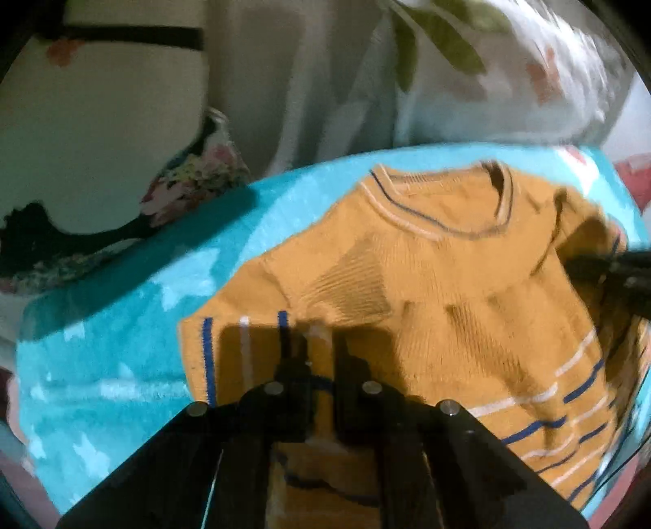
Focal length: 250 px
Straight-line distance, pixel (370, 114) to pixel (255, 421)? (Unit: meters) 0.260 meters
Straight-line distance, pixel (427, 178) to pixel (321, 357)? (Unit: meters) 0.169 meters
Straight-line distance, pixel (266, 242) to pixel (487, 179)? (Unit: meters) 0.213 meters
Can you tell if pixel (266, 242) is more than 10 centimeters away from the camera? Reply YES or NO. YES
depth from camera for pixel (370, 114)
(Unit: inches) 8.3 inches
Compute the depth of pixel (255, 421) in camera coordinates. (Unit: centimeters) 6.6 centimeters
